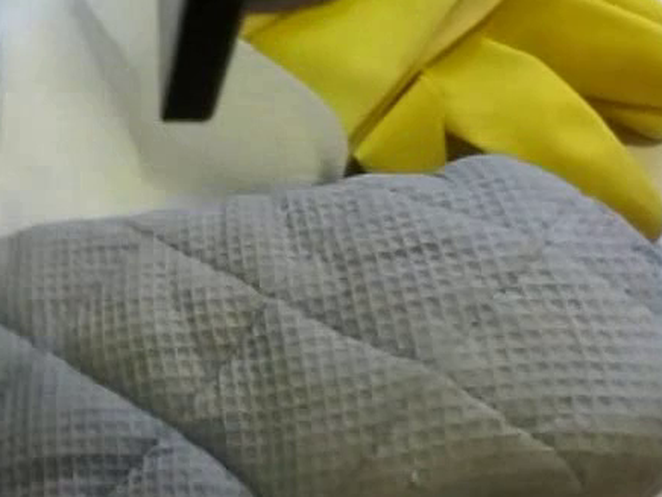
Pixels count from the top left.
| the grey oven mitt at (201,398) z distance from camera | 0.320 m |
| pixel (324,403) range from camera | 0.311 m |
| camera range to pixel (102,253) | 0.356 m |
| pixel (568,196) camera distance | 0.344 m |
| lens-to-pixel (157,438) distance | 0.317 m |
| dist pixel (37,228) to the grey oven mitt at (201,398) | 0.094 m |
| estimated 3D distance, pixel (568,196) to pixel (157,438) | 0.137 m |
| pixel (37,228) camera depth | 0.370 m |
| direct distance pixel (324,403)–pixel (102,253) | 0.093 m |
